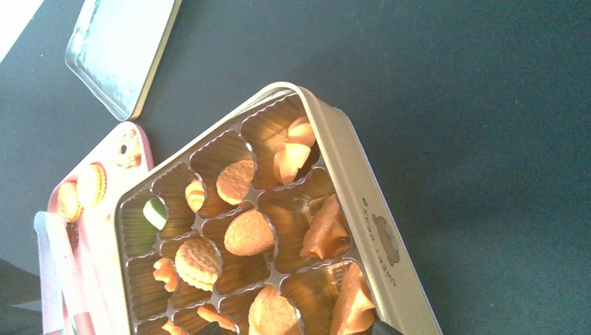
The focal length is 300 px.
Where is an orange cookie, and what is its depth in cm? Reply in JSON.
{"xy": [235, 178], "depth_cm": 18.5}
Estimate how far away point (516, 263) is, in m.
0.135
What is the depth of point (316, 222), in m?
0.161
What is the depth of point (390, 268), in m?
0.131
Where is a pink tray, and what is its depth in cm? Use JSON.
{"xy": [97, 252], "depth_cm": 33.1}
